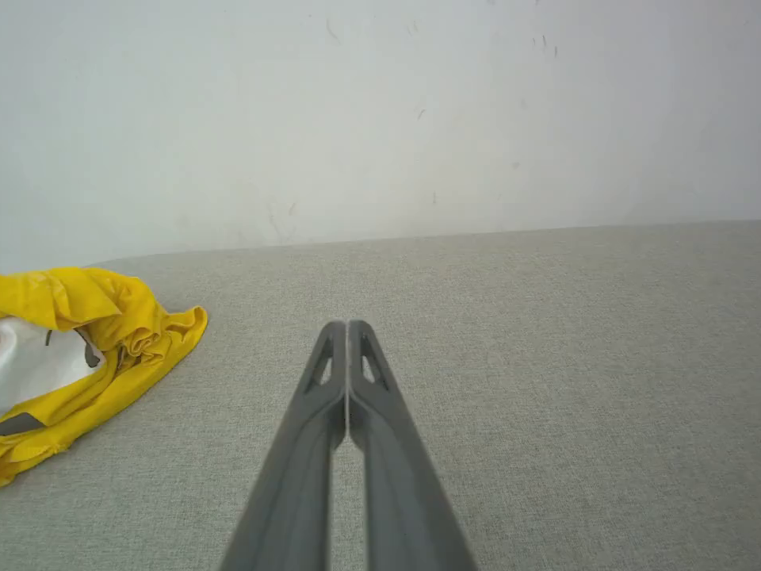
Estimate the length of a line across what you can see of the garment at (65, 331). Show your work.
Real size ≈ 11.9 cm
Edges: (65, 268), (65, 449)
Apparent size = 449 - 268 = 181 px
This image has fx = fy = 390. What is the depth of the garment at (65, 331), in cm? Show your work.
Depth = focal length * real size / apparent size = 390 * 11.9 / 181 = 25.6 cm
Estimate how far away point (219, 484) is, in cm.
22.6
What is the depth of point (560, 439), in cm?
23.5
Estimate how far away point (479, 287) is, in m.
0.366
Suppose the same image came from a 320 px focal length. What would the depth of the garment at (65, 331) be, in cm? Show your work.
Depth = focal length * real size / apparent size = 320 * 11.9 / 181 = 21.0 cm
